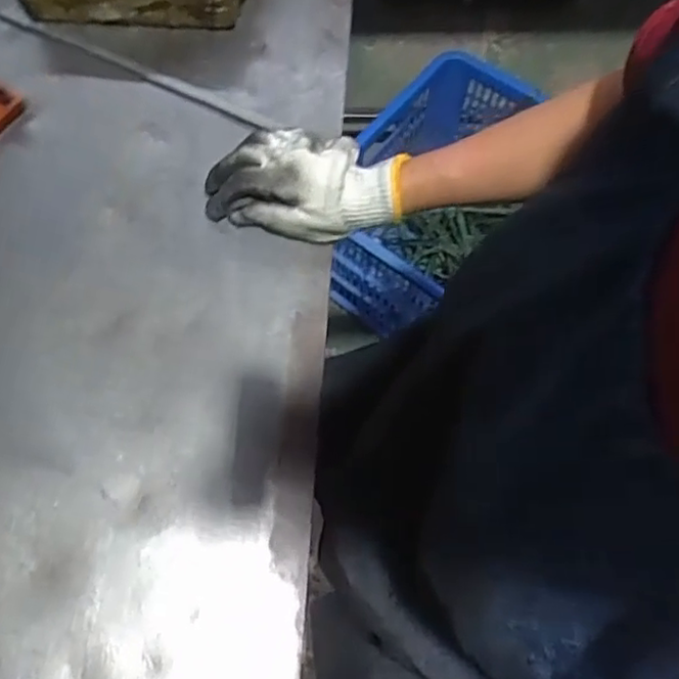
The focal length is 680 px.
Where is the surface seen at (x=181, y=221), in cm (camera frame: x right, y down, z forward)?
(-13.8, -10.3, 56.9)

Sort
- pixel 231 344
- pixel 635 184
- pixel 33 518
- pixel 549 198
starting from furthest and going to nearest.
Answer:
pixel 231 344, pixel 33 518, pixel 549 198, pixel 635 184

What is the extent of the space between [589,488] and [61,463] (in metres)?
0.365

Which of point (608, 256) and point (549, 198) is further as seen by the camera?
point (549, 198)

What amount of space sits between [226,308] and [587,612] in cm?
35.0

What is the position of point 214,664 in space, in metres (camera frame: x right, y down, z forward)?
(-0.085, 0.214, 0.467)

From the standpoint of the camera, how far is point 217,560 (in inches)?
18.95

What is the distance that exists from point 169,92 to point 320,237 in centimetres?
21.2

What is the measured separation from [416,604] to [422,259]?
81.8cm

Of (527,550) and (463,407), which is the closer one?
(527,550)

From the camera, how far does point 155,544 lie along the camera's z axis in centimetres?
48.1

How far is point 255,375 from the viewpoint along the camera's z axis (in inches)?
20.60

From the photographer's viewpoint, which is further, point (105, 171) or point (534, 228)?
point (105, 171)

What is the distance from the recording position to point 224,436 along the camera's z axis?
505 mm

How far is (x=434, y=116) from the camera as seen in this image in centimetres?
119.1

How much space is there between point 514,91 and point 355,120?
283mm

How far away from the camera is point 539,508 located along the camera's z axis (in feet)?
0.996

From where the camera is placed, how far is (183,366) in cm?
52.2

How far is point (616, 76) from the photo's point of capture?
450 millimetres

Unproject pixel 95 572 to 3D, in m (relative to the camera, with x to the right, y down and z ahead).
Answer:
(-0.171, 0.162, 0.473)

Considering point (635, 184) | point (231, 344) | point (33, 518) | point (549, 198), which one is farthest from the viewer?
point (231, 344)

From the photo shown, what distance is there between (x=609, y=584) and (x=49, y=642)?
36.6 cm

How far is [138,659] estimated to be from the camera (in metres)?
0.461
